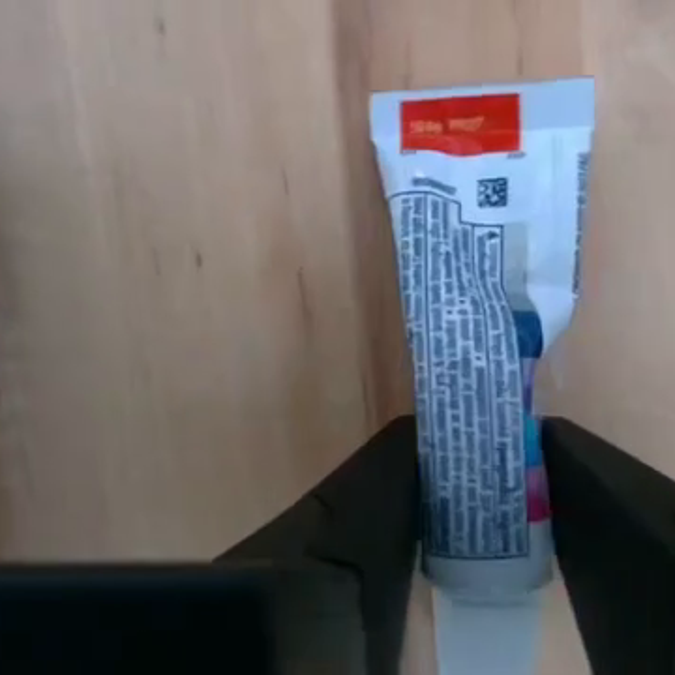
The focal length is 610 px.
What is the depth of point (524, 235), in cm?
9.2
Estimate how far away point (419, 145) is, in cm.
9.2
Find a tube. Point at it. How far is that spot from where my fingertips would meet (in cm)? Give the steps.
Where the fingertips would meet: pixel (482, 449), depth ≈ 11.0 cm
Tube: pixel (482, 147), depth ≈ 9.2 cm
Forward = object depth − fingertip depth = 9.2 − 11.0 = -1.8 cm
Right of the fingertips ≈ -0.2 cm
Down from the fingertips ≈ -4.9 cm
Distance = √(forward² + right² + down²) = √((-1.8)² + (-0.2)² + (-4.9)²) = 5.2 cm
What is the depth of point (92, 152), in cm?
10.6
